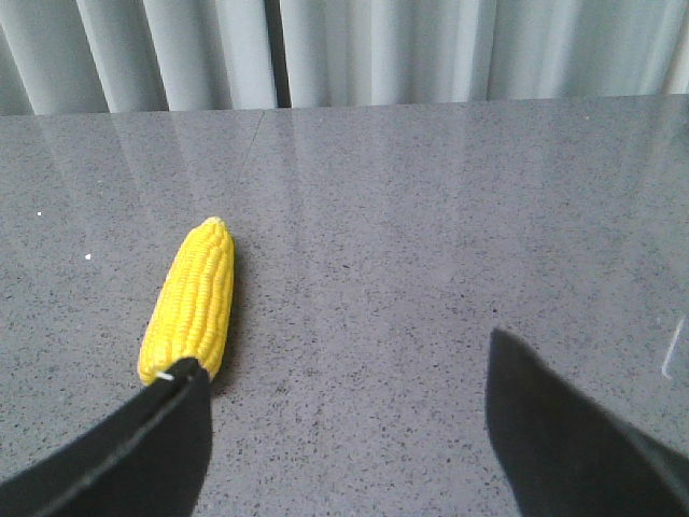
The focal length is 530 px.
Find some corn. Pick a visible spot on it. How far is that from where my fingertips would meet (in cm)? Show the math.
Where the fingertips would meet: at (354, 391), depth ≈ 11.7 cm
Corn: at (187, 325), depth ≈ 33.5 cm
Ahead = object depth − fingertip depth = 33.5 − 11.7 = 21.8 cm
Right of the fingertips ≈ -10.0 cm
Down from the fingertips ≈ 1.8 cm
Total distance = √(ahead² + right² + down²) = √(21.8² + (-10.0)² + 1.8²) = 24.1 cm
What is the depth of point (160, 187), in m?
0.574
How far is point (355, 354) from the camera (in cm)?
36.8
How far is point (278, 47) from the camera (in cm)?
71.1
